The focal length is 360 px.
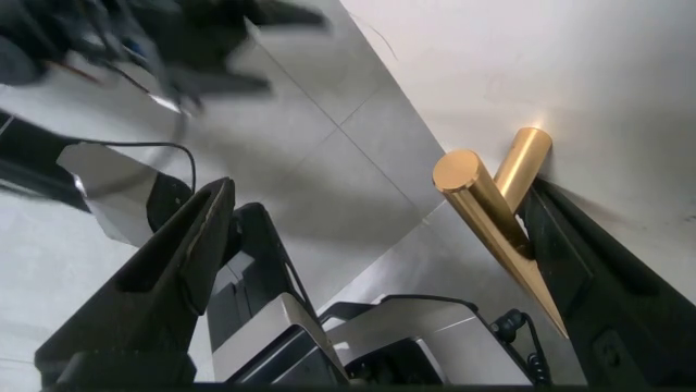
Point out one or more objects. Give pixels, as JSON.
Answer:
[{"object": "handle", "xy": [491, 207]}]

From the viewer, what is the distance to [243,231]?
64.9 cm

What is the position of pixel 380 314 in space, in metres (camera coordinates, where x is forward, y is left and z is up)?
(0.735, -0.067, -0.244)

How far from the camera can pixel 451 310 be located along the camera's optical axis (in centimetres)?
67.3

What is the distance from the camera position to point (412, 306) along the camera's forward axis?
28.06 inches

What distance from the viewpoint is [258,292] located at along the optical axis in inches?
22.32

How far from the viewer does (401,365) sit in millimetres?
662

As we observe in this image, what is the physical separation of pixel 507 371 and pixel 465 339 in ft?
0.262

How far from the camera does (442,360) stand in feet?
2.094

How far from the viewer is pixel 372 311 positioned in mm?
745

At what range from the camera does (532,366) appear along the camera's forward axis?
1.999 feet

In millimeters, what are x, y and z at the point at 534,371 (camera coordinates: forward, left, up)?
(603, -317, -299)
